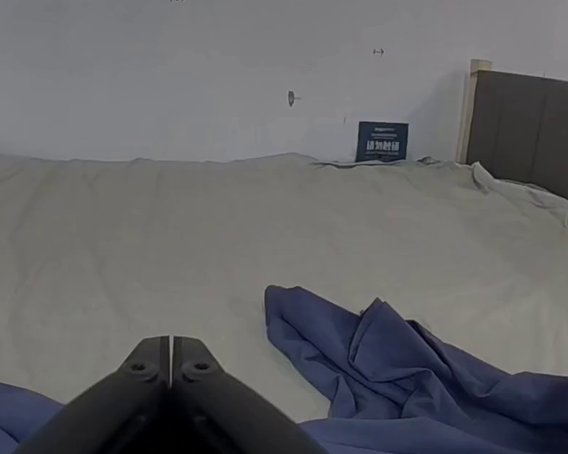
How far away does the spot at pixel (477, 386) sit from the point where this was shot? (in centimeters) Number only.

35.0

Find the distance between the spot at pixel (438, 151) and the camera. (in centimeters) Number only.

132.9

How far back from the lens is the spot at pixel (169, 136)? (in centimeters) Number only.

112.5

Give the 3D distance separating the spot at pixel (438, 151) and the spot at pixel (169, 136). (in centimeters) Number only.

88.3

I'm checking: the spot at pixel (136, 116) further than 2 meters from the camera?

no

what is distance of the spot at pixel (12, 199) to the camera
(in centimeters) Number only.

67.2

